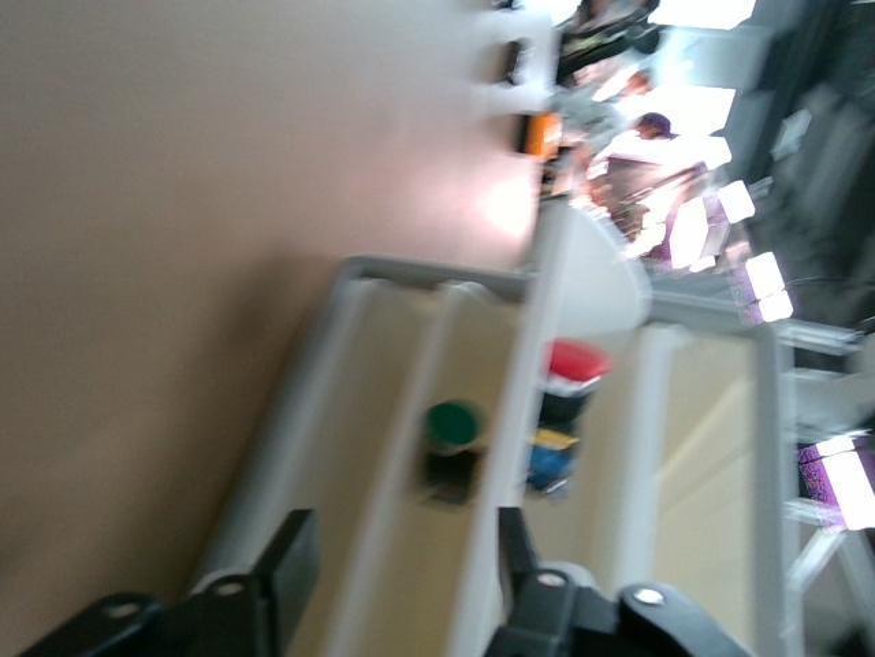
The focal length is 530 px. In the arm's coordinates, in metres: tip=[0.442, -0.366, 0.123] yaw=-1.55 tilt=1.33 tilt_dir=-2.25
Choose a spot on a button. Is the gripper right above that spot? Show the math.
Button: pixel (572, 367)
Going straight down, the gripper lands at: (72, 436)
Gap right in the image ~ 0.140 m
Gap up in the image ~ -0.056 m (measured parallel to the ground, though from here the point appears above the landing spot)
Image right, in the arm's axes = (cos(yaw), sin(yaw)) = (cos(-1.55), sin(-1.55)) = (0.021, -1.000)
Image up, in the arm's axes = (-sin(yaw), cos(yaw)) = (1.000, 0.021)
Move = gap right * image right + gap up * image up = 0.140 * (0.021, -1.000) + (-0.056) * (1.000, 0.021) = (-0.053, -0.141) m
New position = tip + move = (0.442, -0.366) + (-0.053, -0.141) = (0.389, -0.507) m
Distance to move = sqrt((-0.053)**2 + (-0.141)**2) = 0.151 m
Lined up (within 0.02 m)? 0.151 >= 0.02, so no
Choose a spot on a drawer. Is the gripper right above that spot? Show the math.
Drawer: pixel (383, 411)
Going straight down, the gripper lands at: (72, 436)
Gap right in the image ~ 0.156 m
Gap up in the image ~ -0.159 m (measured parallel to the ground, though from here the point appears above the landing spot)
Image right, in the arm's axes = (cos(yaw), sin(yaw)) = (cos(-1.55), sin(-1.55)) = (0.021, -1.000)
Image up, in the arm's axes = (-sin(yaw), cos(yaw)) = (1.000, 0.021)
Move = gap right * image right + gap up * image up = 0.156 * (0.021, -1.000) + (-0.159) * (1.000, 0.021) = (-0.156, -0.159) m
New position = tip + move = (0.442, -0.366) + (-0.156, -0.159) = (0.286, -0.525) m
Distance to move = sqrt((-0.156)**2 + (-0.159)**2) = 0.223 m
Lined up (within 0.02 m)? 0.223 >= 0.02, so no
